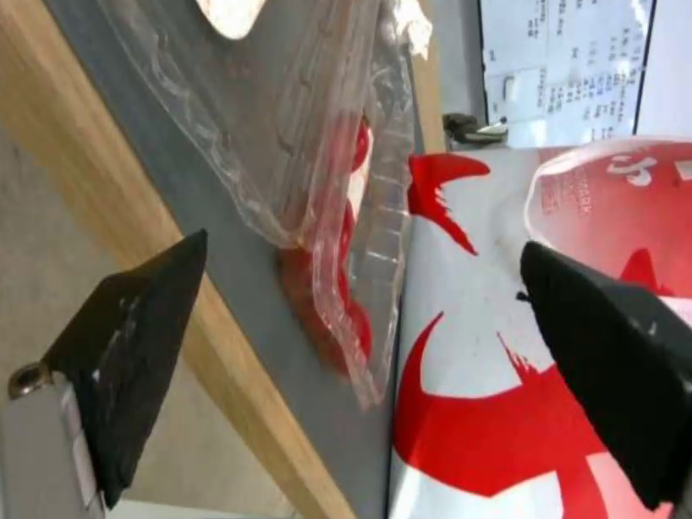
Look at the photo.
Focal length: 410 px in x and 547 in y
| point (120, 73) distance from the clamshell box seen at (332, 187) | 0.087 metres |
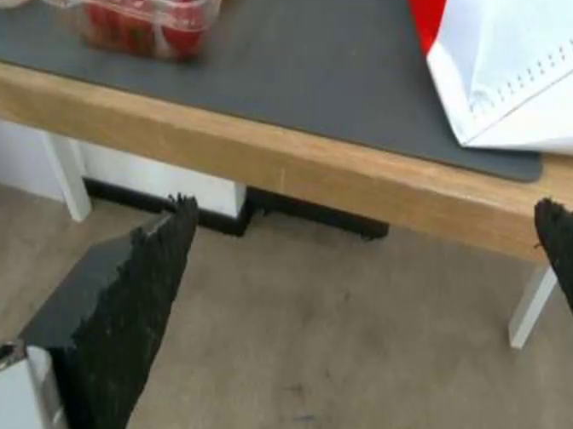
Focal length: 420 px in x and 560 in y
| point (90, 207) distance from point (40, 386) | 1.430 metres |
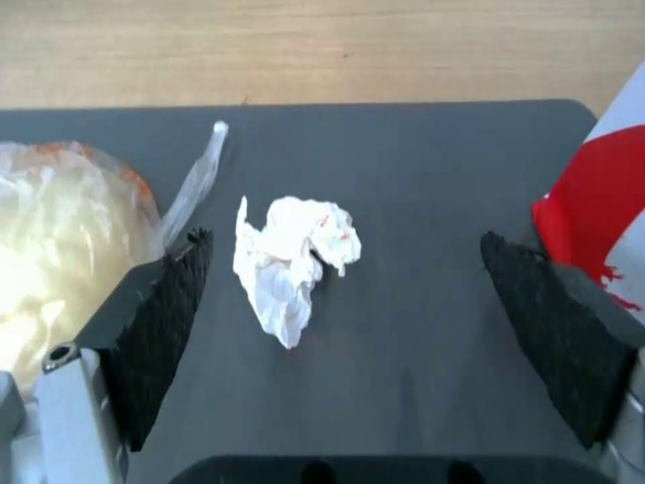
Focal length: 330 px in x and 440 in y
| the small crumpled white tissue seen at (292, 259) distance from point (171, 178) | 0.103 metres |
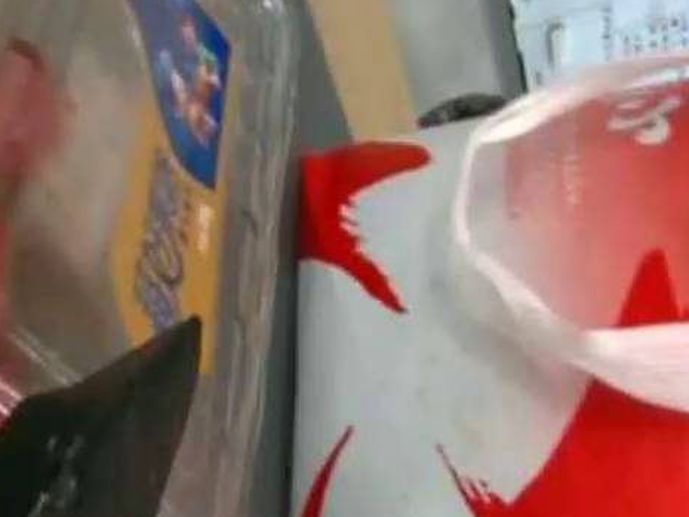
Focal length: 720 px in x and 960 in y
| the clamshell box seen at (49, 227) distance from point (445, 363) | 0.163 metres |
